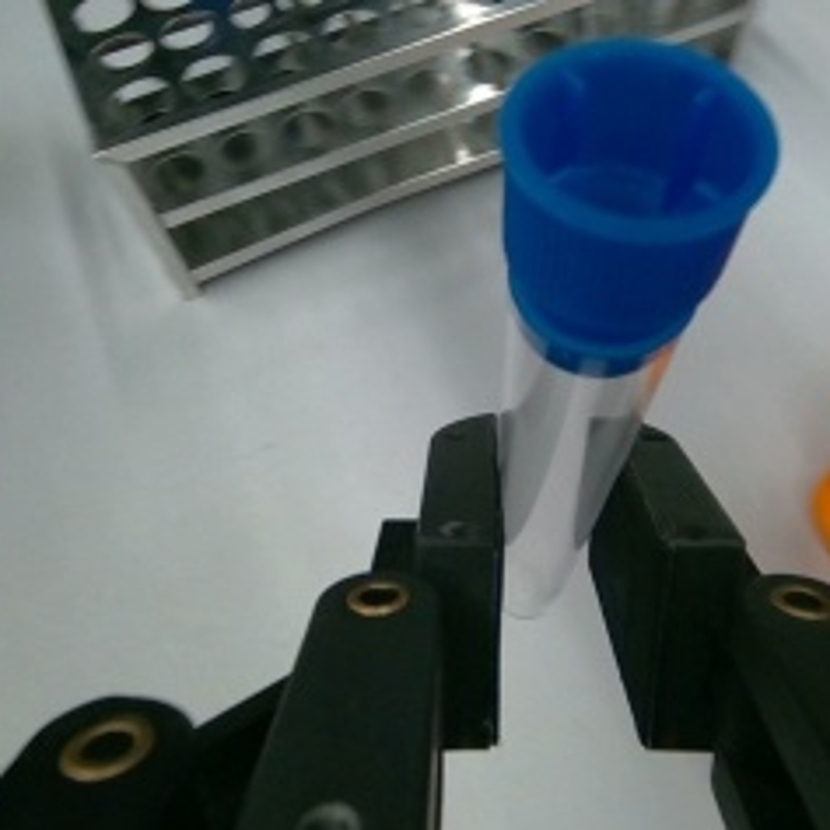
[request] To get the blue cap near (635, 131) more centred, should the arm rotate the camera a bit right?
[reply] yes
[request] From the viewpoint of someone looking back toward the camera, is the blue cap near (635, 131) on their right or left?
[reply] left
